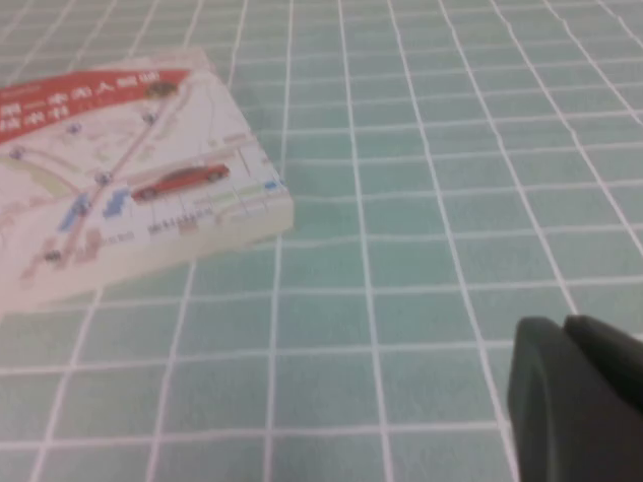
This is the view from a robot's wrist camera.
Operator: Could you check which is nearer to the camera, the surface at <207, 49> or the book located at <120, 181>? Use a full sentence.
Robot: Of the surface at <207, 49> and the book located at <120, 181>, the shallower in depth is the book located at <120, 181>.
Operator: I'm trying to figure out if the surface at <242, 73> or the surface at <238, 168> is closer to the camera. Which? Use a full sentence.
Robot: When the surface at <242, 73> and the surface at <238, 168> are compared by distance to the camera, the closer is the surface at <238, 168>.
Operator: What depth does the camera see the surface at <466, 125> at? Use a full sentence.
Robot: In camera coordinates, the surface at <466, 125> has a depth of 42.9 cm.
